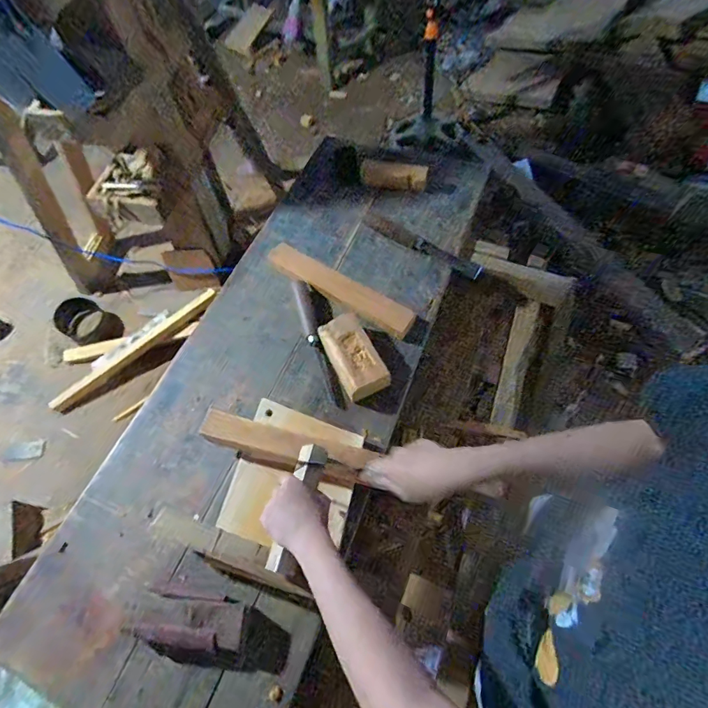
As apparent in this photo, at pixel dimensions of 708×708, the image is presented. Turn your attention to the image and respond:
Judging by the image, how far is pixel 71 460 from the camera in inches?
60.36

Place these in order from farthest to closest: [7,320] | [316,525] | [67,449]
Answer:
[7,320] > [67,449] > [316,525]

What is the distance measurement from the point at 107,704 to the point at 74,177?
1709 millimetres

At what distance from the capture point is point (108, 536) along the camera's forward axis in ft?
2.08

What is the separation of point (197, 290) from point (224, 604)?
1.51 m

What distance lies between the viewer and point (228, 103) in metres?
1.43

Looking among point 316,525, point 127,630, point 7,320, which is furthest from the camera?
point 7,320

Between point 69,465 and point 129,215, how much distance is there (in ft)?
3.03

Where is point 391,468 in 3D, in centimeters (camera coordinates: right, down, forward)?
(4.3, 13.1, 48.4)

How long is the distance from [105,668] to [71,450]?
123.2 centimetres

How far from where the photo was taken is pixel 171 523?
56.0 centimetres

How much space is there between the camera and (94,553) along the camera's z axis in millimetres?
627

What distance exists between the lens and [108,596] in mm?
595

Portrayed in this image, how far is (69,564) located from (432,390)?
0.64m

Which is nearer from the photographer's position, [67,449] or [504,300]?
[504,300]

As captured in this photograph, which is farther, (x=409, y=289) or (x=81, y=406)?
(x=81, y=406)

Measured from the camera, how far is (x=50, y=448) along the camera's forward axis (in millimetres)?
1542

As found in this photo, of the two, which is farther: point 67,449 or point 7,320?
point 7,320

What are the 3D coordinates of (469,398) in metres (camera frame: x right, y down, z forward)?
(0.217, 0.084, 0.799)

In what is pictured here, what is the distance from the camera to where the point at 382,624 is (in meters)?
0.37

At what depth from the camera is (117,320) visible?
1860 millimetres

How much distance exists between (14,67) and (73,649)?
1.11 m

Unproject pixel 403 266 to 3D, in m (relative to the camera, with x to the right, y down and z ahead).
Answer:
(0.103, -0.181, 0.879)
